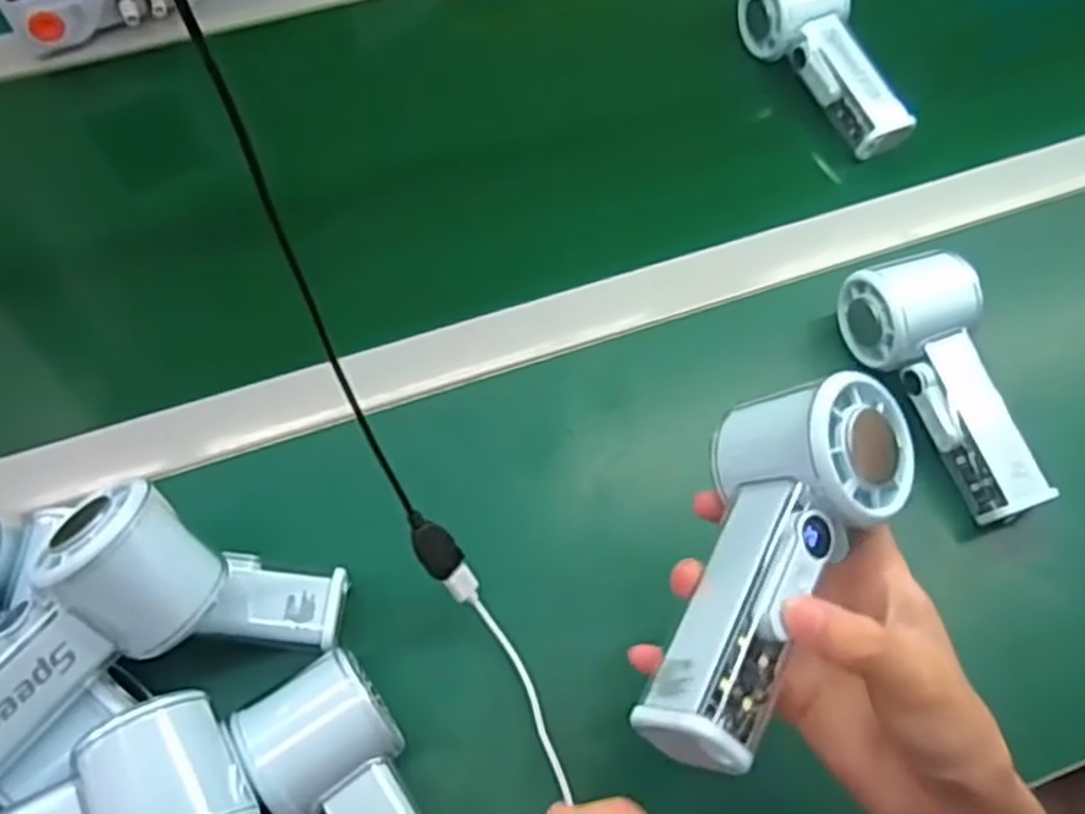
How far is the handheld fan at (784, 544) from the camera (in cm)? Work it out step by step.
Edges: (866, 373), (650, 742)
Physical size ~ 15.4 cm
Apparent size = sqrt((866 - 650)**2 + (742 - 373)**2) = 428 px
Focal length ~ 840 px
Depth = focal length * physical size / apparent size = 840 * 15.4 / 428 = 30.2 cm
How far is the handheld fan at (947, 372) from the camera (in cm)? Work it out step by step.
Edges: (895, 261), (992, 524)
Physical size ~ 15.5 cm
Apparent size = sqrt((992 - 895)**2 + (524 - 261)**2) = 280 px
Depth = focal length * physical size / apparent size = 840 * 15.5 / 280 = 46.5 cm
